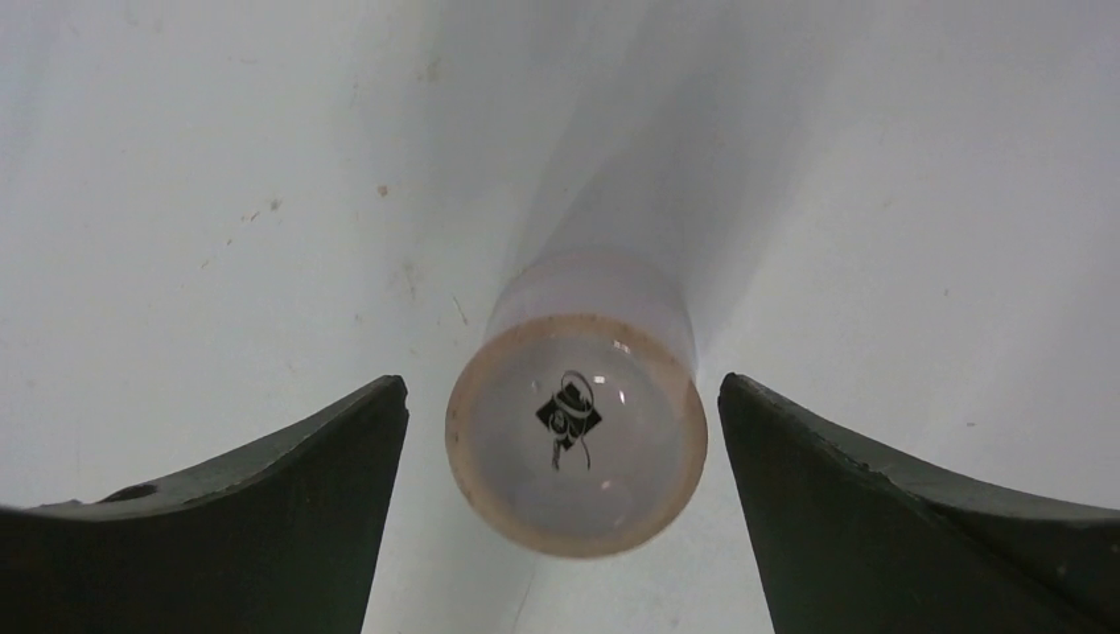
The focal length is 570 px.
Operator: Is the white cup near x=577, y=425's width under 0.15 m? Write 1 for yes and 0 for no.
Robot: 1
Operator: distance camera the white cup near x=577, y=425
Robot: 6.0 in
